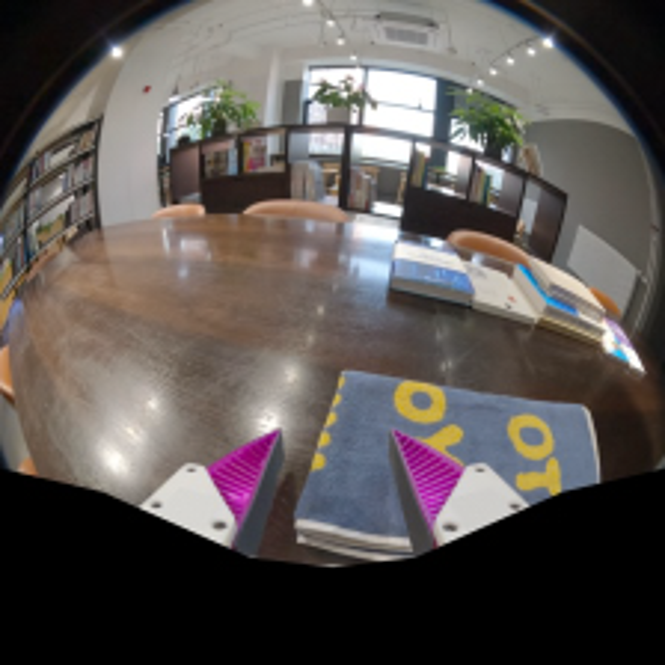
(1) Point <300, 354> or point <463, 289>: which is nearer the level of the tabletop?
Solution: point <300, 354>
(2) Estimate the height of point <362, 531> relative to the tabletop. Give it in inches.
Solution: 0.7
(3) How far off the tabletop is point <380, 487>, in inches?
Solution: 0.7
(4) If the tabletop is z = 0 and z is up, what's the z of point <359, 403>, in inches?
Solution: 0.7
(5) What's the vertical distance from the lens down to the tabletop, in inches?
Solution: 8.3
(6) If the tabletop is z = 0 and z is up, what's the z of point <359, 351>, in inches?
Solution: 0.0
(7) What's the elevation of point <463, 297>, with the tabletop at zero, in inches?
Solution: 0.7
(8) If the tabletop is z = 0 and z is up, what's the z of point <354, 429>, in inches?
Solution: 0.7
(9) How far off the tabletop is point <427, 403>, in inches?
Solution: 0.7
